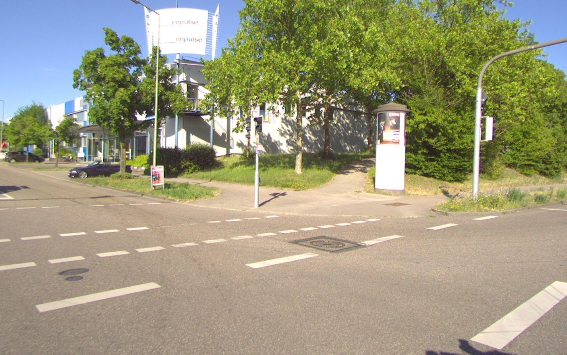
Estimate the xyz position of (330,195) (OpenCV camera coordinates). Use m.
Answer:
(2.07, 0.78, 17.98)

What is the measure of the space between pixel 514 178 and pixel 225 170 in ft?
70.6

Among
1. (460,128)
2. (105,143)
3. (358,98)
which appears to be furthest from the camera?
(105,143)

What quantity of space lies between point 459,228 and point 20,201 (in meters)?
13.8

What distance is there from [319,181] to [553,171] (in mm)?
27435

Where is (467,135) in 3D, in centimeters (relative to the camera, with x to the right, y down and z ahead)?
(1053, -236, 2364)

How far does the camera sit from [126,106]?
73.7 feet

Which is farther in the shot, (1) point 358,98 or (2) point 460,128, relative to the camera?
(1) point 358,98

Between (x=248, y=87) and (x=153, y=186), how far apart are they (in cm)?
893

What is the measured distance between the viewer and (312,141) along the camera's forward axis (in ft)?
169

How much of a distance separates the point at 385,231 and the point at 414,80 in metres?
18.9

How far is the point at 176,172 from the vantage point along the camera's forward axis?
29.8 m

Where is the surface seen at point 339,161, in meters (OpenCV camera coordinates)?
(4.67, -1.31, 33.88)

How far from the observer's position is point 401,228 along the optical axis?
10.1 m

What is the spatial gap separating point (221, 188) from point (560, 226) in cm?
1375

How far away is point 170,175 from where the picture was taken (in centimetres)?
2998

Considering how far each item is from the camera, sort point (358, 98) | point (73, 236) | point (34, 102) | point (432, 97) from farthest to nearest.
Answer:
point (34, 102), point (358, 98), point (432, 97), point (73, 236)

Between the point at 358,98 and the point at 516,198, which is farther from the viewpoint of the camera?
the point at 358,98

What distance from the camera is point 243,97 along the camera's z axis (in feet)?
80.8

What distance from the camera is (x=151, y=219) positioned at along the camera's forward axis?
10225 mm

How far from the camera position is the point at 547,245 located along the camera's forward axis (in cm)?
817

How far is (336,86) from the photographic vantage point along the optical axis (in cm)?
2417

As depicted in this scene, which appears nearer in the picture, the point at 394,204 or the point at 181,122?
the point at 394,204
